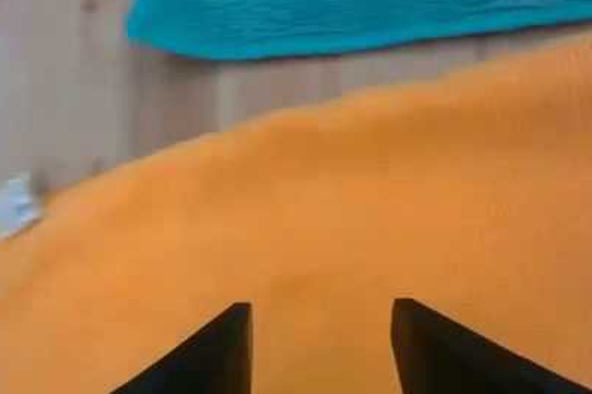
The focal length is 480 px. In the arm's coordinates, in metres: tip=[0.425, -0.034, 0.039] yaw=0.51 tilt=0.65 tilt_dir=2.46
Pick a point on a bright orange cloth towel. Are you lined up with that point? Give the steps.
Bright orange cloth towel: at (420, 189)
Spot straight below the gripper: (344, 332)
Gap right in the image ≈ 0.025 m
Gap up in the image ≈ 0.043 m
Image right, in the arm's axes = (cos(yaw), sin(yaw)) = (cos(0.51), sin(0.51)) = (0.873, 0.488)
Image up, in the arm's axes = (-sin(yaw), cos(yaw)) = (-0.488, 0.873)
Move = gap right · image right + gap up · image up = 0.025 · (0.873, 0.488) + 0.043 · (-0.488, 0.873) = (0.001, 0.050) m
Goal = tip + move = (0.425, -0.034) + (0.001, 0.050) = (0.426, 0.016) m
Length of the move = √(0.001² + 0.050²) = 0.050 m
Lined up (within 0.02 m)? 0.050 ≥ 0.02, so no
